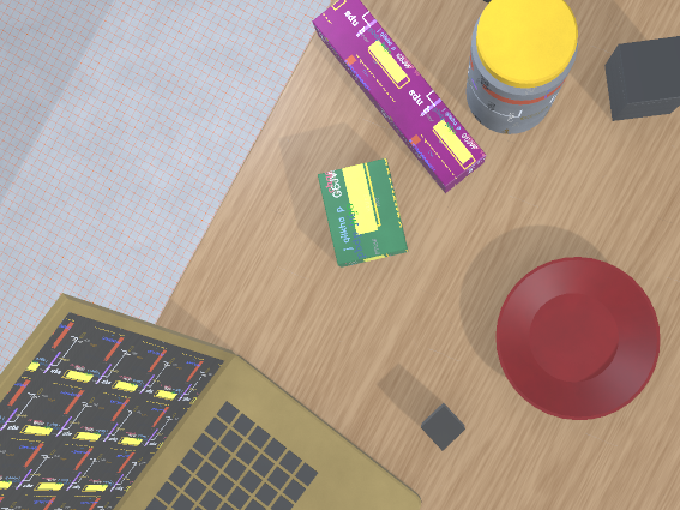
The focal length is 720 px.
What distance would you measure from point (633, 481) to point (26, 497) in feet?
1.735

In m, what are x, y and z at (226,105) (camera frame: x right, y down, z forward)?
(-0.259, -0.344, 1.687)

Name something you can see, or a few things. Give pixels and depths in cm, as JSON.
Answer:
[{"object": "block", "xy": [443, 426], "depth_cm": 64.6}, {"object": "box", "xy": [398, 91], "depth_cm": 67.1}, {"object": "plate", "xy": [578, 339], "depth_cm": 66.0}]

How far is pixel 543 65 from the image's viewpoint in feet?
1.789

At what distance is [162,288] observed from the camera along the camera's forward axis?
166.9cm

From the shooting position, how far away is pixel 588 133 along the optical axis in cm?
68.0

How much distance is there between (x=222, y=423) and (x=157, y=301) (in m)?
1.023

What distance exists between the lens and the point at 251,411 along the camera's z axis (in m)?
0.690

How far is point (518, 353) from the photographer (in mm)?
660

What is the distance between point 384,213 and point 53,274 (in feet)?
4.103

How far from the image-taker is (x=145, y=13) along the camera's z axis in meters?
1.734

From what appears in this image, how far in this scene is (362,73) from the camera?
0.677 meters

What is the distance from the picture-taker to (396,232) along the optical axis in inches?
26.35

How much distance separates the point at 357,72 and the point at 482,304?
0.249 m

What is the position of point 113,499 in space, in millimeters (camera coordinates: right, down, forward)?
(-210, 228, 683)
